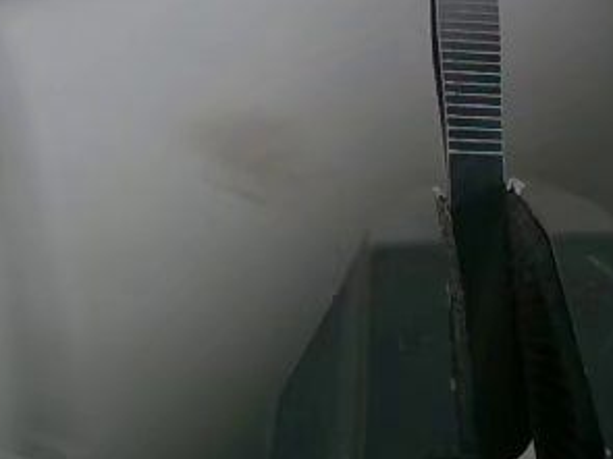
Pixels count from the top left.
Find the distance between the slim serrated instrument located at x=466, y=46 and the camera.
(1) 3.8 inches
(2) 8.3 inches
(1)

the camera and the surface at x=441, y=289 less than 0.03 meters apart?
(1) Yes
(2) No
(2)

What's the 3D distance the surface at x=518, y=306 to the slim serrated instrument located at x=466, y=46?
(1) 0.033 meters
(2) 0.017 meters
(1)

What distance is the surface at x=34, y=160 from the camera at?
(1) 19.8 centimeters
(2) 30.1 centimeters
(1)

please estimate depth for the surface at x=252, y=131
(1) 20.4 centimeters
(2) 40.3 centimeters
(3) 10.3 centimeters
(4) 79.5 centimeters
(1)

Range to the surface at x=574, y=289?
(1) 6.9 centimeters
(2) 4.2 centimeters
(1)

